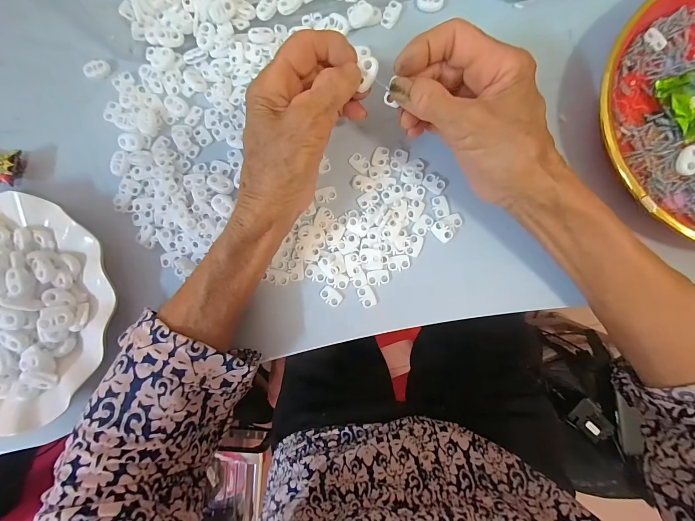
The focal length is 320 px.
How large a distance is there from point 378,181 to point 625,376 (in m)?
0.256

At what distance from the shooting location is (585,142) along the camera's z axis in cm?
25.8

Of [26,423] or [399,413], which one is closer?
[26,423]

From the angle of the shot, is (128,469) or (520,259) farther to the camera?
(520,259)

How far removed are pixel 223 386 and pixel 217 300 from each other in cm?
6.5

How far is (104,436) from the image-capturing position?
0.200 metres

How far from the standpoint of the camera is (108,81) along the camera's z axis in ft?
0.925

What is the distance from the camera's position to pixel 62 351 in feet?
0.817

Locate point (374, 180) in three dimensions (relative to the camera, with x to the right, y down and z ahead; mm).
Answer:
(23, -68, 267)

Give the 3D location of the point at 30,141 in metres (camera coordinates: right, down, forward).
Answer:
(-0.281, -0.106, 0.280)

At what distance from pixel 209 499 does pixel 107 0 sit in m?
0.919

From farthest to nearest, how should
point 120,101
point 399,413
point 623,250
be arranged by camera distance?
point 399,413 > point 120,101 > point 623,250

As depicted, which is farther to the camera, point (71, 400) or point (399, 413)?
point (399, 413)

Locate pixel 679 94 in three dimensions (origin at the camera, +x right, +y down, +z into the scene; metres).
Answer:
(0.250, -0.125, 0.238)

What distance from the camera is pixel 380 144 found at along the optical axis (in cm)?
27.1

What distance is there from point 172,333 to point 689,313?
1.064 ft

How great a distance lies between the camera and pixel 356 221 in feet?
0.856

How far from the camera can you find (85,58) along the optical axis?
0.286 metres

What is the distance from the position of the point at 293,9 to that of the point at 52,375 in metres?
0.355

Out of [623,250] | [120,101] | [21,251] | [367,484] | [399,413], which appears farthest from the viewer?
[399,413]

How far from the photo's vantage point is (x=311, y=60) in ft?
0.676

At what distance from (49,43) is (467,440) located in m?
0.557

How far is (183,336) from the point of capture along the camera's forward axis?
0.208m
